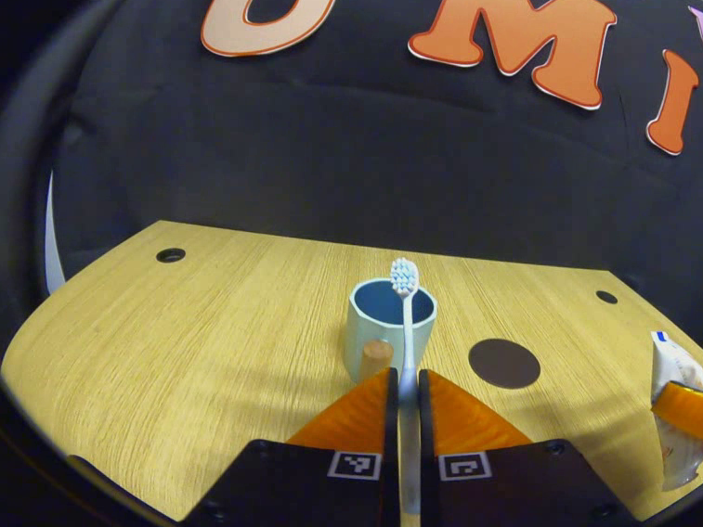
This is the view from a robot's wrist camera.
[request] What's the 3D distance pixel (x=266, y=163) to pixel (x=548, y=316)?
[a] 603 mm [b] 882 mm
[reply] [a]
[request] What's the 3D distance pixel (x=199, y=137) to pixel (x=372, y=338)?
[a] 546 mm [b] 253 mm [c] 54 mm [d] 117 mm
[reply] [a]
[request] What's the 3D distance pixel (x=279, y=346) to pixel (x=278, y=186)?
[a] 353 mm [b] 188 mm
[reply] [a]
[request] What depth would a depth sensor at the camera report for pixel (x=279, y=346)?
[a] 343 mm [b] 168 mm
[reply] [a]
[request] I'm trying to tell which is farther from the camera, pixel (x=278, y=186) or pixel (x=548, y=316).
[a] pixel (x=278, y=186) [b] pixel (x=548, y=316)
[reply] [a]
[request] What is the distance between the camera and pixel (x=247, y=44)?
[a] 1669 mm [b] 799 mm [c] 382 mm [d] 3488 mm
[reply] [c]
